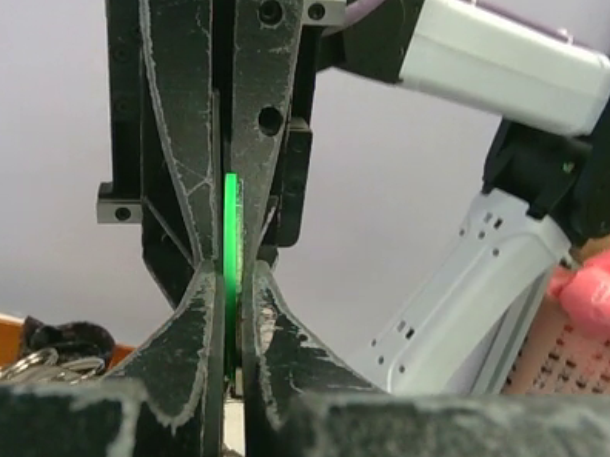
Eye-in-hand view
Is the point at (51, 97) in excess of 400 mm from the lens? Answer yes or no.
yes
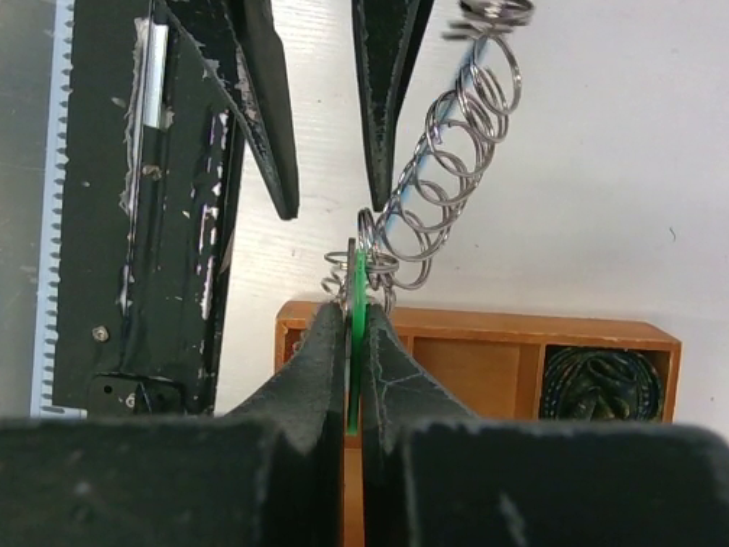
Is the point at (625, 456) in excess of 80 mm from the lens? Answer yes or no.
no
